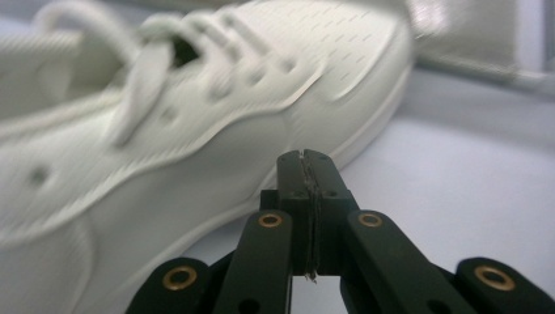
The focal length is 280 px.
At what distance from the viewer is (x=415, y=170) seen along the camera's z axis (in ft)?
0.521

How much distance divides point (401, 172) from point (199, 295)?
0.138 meters

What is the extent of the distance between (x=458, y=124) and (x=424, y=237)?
0.074 metres

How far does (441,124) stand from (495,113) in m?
0.034

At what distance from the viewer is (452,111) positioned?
0.173 m

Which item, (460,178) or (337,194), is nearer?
(337,194)

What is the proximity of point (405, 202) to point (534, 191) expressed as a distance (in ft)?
0.225

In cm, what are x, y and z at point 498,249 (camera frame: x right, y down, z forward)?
(11.0, 4.5, 13.9)

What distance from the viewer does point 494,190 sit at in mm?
151

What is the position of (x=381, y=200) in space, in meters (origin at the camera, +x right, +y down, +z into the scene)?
(0.057, 0.023, 0.153)

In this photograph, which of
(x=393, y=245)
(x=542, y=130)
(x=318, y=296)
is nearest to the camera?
(x=393, y=245)

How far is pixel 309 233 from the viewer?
7.9cm

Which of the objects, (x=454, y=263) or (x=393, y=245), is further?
(x=454, y=263)

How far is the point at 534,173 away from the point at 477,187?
0.110 ft

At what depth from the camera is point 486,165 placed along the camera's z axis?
0.517 feet

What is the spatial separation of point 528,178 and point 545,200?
0.013 meters

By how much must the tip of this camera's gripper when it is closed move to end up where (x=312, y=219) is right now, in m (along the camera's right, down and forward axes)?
(0.001, 0.009, -0.033)

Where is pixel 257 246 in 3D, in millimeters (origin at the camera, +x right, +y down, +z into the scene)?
(-4, 20, 62)

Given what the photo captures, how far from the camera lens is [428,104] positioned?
6.97 inches

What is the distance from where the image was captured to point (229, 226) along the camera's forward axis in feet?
0.481

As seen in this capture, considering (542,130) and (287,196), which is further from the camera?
(542,130)

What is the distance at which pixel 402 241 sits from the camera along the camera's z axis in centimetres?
6.3

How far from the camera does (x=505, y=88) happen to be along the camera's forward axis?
0.178 metres

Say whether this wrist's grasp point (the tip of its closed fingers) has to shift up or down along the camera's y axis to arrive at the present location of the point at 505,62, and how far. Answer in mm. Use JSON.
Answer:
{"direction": "up", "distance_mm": 70}

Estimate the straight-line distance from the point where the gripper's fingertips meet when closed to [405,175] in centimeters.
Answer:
7.8

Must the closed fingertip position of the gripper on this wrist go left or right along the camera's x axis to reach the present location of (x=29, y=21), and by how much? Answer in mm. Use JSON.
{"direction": "left", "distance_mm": 219}

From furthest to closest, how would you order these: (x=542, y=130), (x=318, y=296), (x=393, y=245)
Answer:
(x=542, y=130)
(x=318, y=296)
(x=393, y=245)
